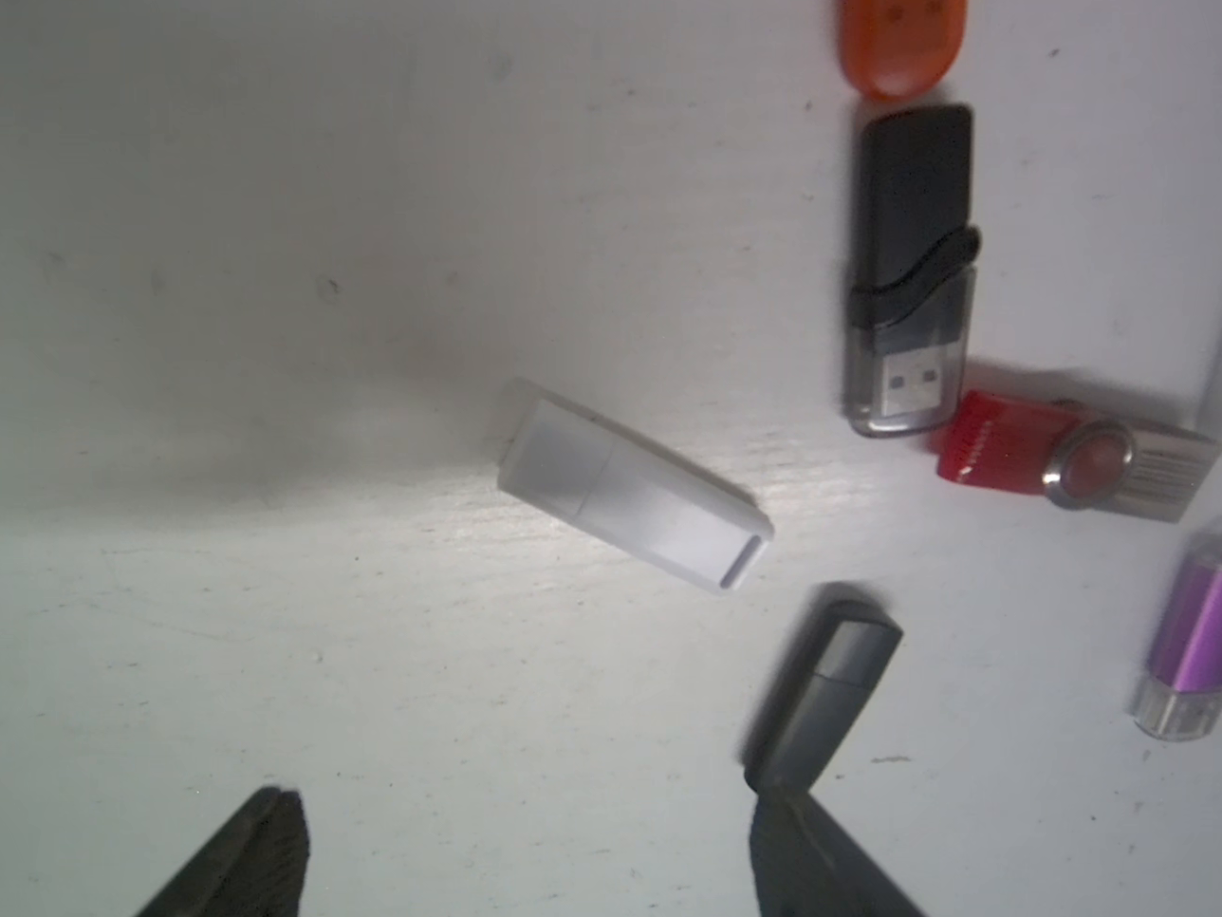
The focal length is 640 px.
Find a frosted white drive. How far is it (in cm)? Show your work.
Location: (636, 498)
Endpoints: (513, 435), (758, 554)
Size in the image = sqrt((758 - 513)^2 + (554 - 435)^2) = 272 px
Actual size ≈ 5.5 cm
Depth = focal length * actual size / size in the image = 640 * 5.5 / 272 = 12.9 cm
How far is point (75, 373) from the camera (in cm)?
11.9
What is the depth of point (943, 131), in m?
0.10
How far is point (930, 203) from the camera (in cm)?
10.9
